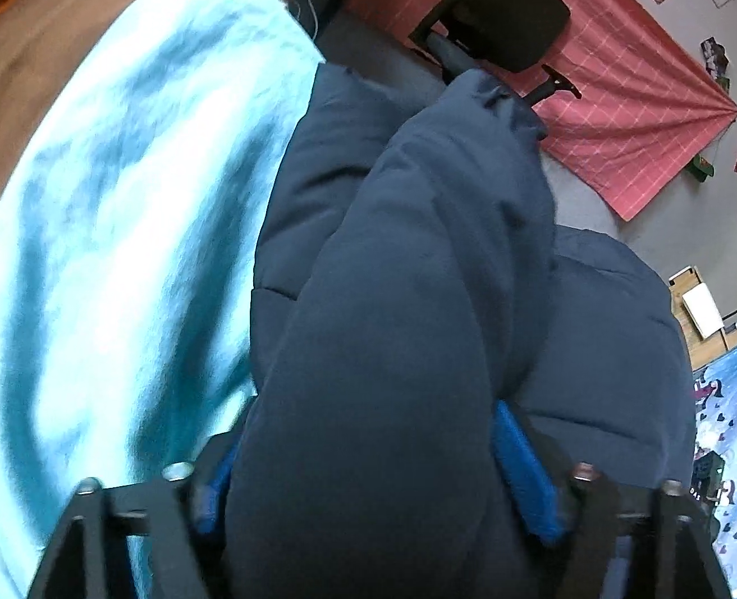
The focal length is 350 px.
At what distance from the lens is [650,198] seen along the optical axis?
4.536ft

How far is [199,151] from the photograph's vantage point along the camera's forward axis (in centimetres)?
15.9

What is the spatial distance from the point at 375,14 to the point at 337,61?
353 millimetres

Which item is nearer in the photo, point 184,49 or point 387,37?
point 184,49

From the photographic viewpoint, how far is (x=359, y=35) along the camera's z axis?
122.9 centimetres

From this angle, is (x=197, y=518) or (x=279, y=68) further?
(x=279, y=68)

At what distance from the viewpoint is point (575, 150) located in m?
1.423

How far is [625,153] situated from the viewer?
1339mm

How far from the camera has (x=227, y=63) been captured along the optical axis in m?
0.175

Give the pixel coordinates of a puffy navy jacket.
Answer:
[405,269]

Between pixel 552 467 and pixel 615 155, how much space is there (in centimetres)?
199.1

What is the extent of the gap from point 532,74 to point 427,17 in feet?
1.651

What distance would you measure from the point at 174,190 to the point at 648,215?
2.329 m

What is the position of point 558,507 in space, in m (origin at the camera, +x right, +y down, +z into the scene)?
(0.040, 0.043, 0.055)

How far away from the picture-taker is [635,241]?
1.713m

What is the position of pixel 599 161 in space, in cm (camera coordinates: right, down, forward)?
(122.1, -74.6, 143.4)

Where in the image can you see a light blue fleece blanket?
[113,213]

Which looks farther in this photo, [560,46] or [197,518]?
[560,46]

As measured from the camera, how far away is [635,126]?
1.184 m

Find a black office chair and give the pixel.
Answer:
(512, 9)

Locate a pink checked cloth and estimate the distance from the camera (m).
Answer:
(630,116), 1.162 m
